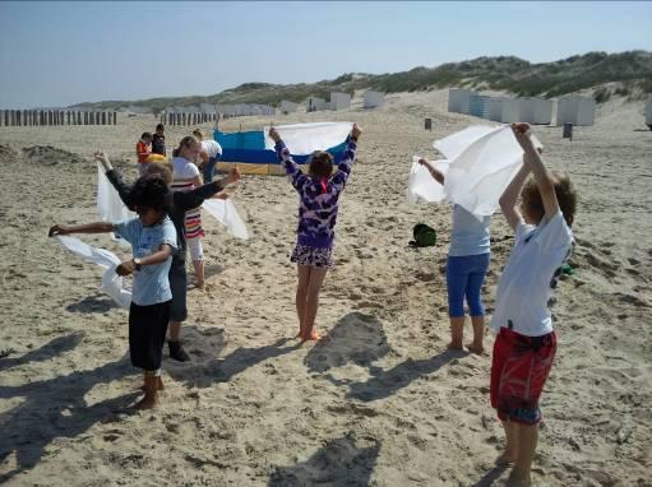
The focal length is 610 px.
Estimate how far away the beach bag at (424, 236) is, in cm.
711.1
